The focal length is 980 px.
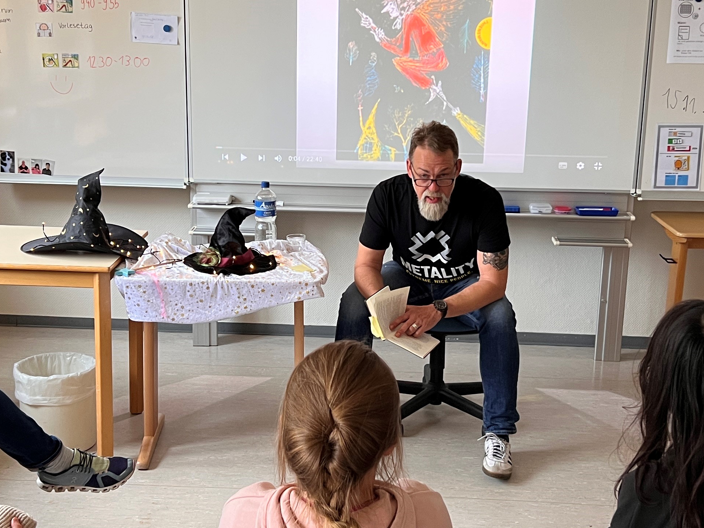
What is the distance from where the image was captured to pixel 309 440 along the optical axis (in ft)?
4.56

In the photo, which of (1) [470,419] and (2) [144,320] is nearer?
(2) [144,320]

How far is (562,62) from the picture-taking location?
4122 millimetres

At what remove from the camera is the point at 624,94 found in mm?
4134

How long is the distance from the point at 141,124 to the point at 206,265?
1.37 meters

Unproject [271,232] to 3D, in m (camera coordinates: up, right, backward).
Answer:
(0.13, -0.32, -3.93)

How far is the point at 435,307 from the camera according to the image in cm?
331

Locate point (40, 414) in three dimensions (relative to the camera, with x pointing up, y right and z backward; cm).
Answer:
(-49, -102, -318)

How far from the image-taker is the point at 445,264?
11.4 ft

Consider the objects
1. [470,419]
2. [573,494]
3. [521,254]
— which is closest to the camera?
[573,494]

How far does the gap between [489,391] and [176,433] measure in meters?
1.12

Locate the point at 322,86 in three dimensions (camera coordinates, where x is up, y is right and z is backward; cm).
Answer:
(76, -13, -420)

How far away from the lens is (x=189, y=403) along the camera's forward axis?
3777 mm

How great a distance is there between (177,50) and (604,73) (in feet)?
5.94

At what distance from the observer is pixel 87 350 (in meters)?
4.44

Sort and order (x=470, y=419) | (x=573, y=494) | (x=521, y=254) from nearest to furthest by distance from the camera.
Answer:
(x=573, y=494)
(x=470, y=419)
(x=521, y=254)

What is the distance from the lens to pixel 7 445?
2499 mm

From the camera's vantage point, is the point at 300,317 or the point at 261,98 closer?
the point at 300,317

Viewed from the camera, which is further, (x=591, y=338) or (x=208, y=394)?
(x=591, y=338)

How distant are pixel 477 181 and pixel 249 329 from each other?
1.61 meters

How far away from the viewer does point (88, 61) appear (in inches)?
167

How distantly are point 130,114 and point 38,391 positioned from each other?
5.03ft

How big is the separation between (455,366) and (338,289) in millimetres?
684
